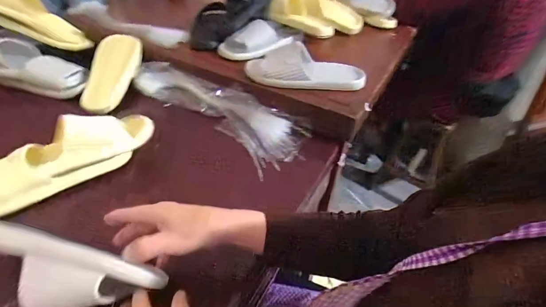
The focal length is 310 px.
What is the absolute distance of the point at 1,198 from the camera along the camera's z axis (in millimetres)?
461

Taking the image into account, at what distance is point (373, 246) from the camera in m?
0.562

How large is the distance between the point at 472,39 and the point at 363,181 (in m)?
0.800

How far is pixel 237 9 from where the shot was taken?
879 mm

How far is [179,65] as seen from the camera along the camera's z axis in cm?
73.6

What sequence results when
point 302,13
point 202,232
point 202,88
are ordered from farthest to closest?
point 302,13
point 202,88
point 202,232

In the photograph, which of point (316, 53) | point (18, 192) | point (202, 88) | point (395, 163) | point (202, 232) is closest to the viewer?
point (202, 232)

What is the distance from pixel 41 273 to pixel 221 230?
19.3 cm

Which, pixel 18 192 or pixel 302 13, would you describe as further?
pixel 302 13

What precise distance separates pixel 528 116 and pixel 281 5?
1.288 meters

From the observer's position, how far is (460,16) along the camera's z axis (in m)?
1.155

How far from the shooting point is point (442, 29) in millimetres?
1155

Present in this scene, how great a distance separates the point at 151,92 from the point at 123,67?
0.098m

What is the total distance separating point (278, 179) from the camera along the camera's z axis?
0.657m

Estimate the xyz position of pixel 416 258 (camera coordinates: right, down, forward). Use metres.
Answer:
(0.115, 0.084, 0.246)

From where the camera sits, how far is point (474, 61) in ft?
4.148

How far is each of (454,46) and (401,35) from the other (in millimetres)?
249

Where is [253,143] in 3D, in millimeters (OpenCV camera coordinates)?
(-39, -21, 625)

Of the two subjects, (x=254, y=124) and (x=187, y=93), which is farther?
(x=187, y=93)

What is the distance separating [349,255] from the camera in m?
0.583

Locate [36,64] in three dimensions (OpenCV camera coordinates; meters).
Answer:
(-0.575, -0.217, 0.745)

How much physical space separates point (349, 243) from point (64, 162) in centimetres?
51.3

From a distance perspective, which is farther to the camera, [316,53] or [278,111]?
[316,53]
